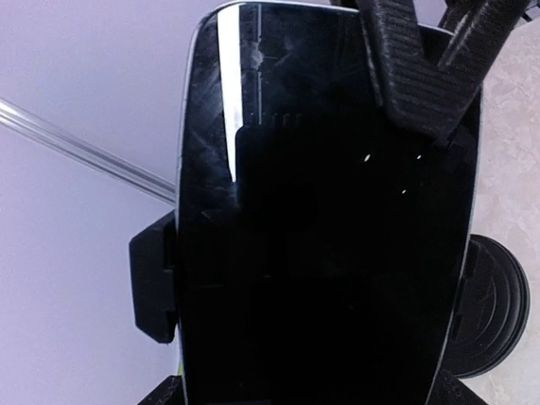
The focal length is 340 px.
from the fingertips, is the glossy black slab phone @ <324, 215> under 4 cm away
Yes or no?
no
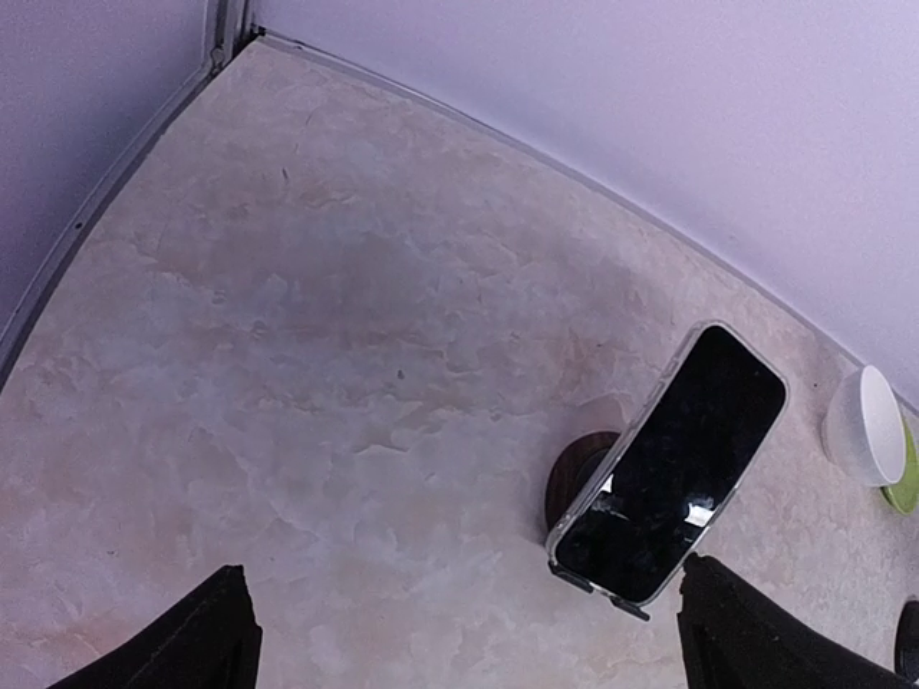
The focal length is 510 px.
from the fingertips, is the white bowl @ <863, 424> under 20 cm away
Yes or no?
no
